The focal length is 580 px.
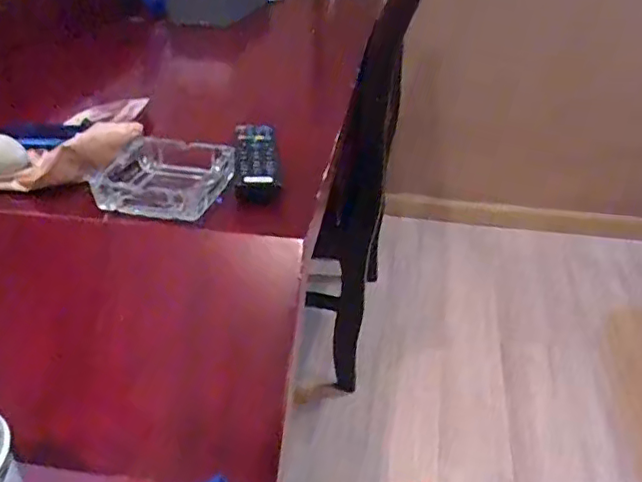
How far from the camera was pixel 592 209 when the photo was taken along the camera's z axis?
190.9 centimetres

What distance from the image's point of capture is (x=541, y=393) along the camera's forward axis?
1420 mm

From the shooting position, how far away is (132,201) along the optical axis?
0.51m

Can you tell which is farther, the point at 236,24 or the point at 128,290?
the point at 236,24

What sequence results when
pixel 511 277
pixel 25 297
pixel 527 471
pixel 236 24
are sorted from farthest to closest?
pixel 511 277, pixel 527 471, pixel 236 24, pixel 25 297

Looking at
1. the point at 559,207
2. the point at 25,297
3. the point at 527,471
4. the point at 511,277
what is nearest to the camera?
the point at 25,297

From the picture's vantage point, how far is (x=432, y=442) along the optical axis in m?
1.37

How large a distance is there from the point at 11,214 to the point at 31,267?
5.3cm

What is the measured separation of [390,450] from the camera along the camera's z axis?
137.7 cm

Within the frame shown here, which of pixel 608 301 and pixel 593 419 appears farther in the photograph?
pixel 608 301

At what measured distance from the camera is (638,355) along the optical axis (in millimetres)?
1524

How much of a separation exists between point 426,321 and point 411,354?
0.09m

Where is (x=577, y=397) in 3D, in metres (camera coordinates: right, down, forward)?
(0.633, 0.386, 1.435)

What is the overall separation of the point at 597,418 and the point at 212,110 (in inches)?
45.60

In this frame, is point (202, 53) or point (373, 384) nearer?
point (202, 53)

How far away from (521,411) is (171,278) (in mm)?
1120

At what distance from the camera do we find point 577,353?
4.895 ft

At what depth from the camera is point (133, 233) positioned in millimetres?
519

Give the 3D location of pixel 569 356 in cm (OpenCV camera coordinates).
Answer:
(63.5, 29.5, 148.5)

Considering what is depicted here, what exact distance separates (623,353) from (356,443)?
745 millimetres

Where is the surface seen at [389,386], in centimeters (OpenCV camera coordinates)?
(15.9, 33.8, 135.0)

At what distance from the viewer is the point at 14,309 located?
520 millimetres

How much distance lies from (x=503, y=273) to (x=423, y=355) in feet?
1.35
